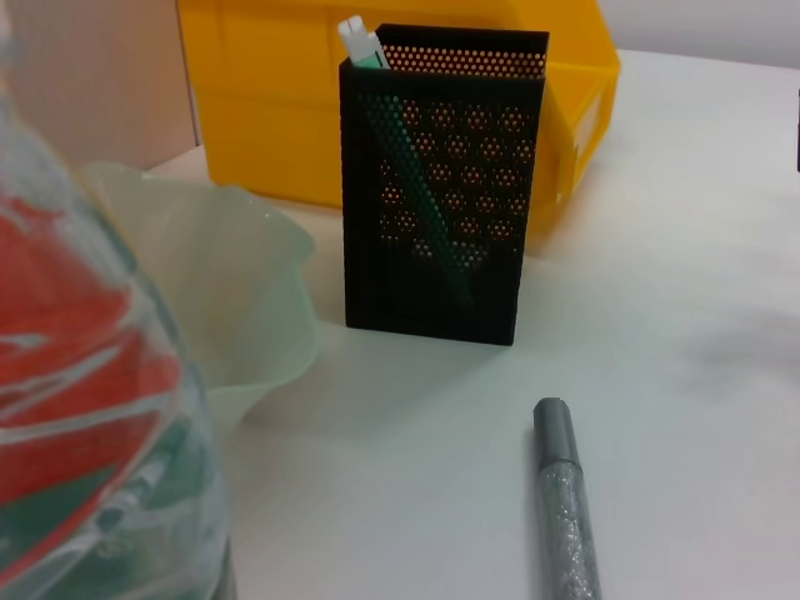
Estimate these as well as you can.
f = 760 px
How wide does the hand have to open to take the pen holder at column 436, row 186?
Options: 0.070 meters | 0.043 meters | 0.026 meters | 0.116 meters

0.070 meters

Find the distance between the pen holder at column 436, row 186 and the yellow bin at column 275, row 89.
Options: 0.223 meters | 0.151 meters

0.151 meters

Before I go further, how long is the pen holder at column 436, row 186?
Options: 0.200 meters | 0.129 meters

0.129 meters

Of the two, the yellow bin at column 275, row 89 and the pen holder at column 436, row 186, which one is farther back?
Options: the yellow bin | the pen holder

the yellow bin

